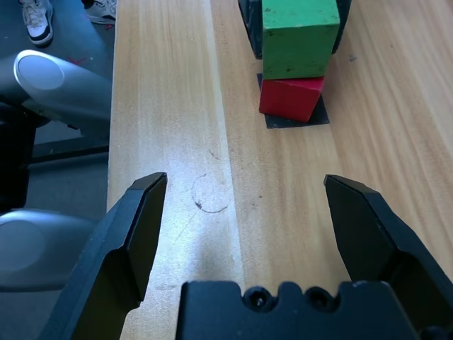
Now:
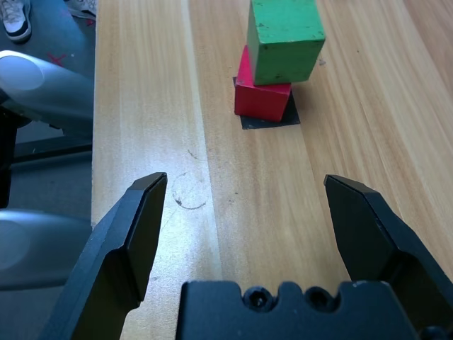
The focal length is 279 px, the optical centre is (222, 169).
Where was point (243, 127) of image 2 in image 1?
[268, 126]
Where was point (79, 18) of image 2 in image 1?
[99, 24]
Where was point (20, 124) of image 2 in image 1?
[38, 124]
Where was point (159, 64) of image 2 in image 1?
[179, 60]
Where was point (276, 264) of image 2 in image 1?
[304, 275]
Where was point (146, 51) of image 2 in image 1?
[166, 47]
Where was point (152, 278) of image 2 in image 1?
[169, 286]
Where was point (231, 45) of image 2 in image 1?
hidden
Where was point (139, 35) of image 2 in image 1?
[159, 30]
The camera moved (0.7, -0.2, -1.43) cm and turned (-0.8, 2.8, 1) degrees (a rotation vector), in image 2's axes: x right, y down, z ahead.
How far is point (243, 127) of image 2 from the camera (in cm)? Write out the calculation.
Same point in image 1: (268, 126)
Lens distortion: small
Without the rotation = (268, 126) rotated by (0.8, -2.8, -1) degrees = (253, 122)
Parallax in x = 253 - 243 = 10 px
Pixels from centre = 253 - 222 = 31 px
Depth = (focal length × move right - pixels from centre × move ahead) / parallax = (279 × 0.7 - 31 × (-1.43)) / 10 = (195.3 - (-44.33)) / 10 = 239.63 / 10 = 24.0 cm
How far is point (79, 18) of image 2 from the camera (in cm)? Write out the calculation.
Same point in image 1: (99, 24)
Lens distortion: small
Without the rotation = (99, 24) rotated by (0.8, -2.8, -1) degrees = (79, 18)
Parallax in x = 79 - 79 = 0 px, too small to triangulate
Depth ≈ 132.0 cm
